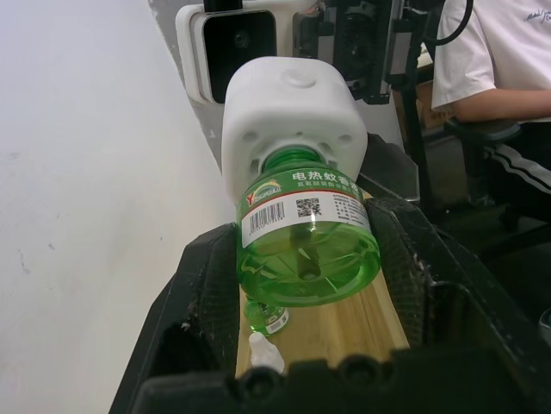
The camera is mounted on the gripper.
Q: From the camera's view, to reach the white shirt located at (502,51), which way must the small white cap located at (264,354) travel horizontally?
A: right
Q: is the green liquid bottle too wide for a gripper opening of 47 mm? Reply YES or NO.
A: NO
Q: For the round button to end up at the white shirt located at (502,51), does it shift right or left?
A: right
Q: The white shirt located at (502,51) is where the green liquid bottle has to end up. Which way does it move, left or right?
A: right
